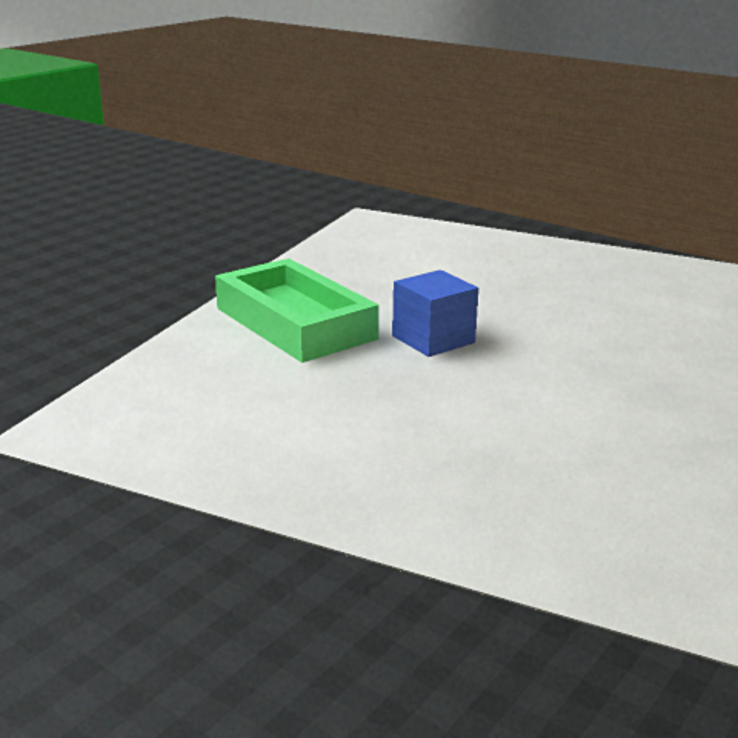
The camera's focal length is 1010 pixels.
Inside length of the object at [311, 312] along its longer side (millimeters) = 62
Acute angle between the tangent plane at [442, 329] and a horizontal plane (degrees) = 90
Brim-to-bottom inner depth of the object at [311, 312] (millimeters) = 11
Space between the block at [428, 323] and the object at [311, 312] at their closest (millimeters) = 8
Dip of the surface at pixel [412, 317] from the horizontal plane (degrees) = 90
